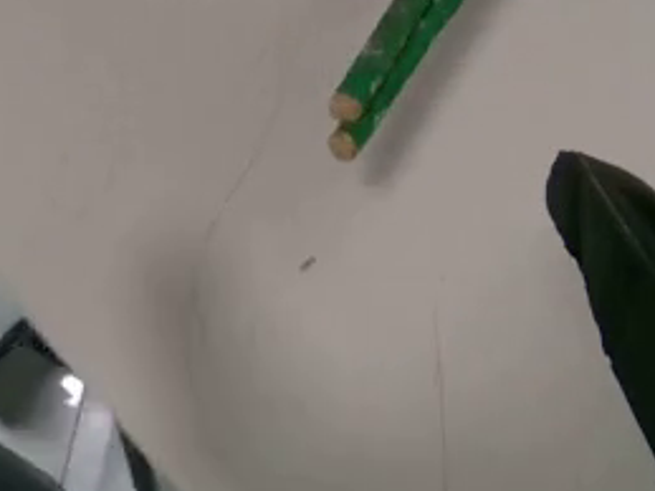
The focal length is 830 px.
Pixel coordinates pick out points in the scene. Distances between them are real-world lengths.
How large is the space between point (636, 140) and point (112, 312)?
0.150 meters

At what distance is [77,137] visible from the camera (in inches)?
8.62

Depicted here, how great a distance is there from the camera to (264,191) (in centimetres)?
22.4

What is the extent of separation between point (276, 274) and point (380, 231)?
0.030m

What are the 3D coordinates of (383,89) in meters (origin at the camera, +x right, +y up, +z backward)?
(0.012, 0.035, -0.185)

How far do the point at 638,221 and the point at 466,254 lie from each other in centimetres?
11.9

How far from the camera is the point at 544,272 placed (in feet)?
0.761

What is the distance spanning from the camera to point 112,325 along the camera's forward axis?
0.700 feet

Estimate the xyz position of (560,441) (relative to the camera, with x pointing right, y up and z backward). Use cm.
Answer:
(5.8, -5.0, -22.6)

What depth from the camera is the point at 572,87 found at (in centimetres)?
24.1

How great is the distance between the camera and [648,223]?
0.110 metres

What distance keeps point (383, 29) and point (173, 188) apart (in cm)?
7.3

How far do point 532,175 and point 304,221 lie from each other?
0.063m

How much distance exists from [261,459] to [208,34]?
0.382 ft

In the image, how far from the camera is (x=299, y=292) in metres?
0.222

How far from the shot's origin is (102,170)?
0.718ft

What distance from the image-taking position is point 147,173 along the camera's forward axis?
0.220 m

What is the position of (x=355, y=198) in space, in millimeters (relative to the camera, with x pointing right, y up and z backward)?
(7, 13, -227)
